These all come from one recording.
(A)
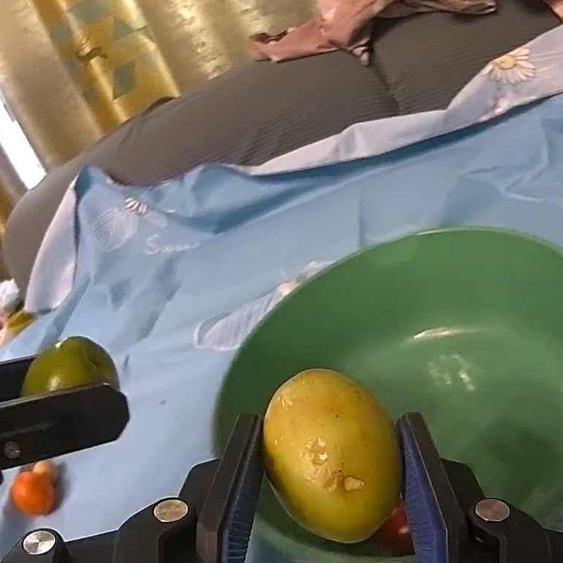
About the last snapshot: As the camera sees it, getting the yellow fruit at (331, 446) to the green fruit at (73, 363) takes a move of 78 millimetres to the left, 14 millimetres up and 23 millimetres forward.
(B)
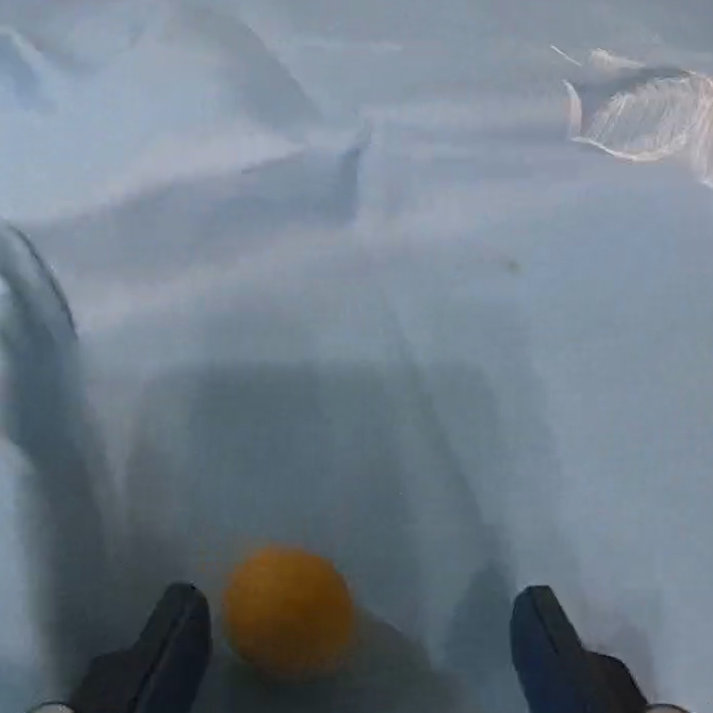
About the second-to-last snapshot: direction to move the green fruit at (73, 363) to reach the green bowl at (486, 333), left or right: right
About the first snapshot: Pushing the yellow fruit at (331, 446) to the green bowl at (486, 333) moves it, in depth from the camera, farther
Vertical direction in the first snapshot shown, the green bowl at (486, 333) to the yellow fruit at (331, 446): down.
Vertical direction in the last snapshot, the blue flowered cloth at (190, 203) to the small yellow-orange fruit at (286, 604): down.
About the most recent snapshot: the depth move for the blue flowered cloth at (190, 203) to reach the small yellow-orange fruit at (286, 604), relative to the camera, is closer
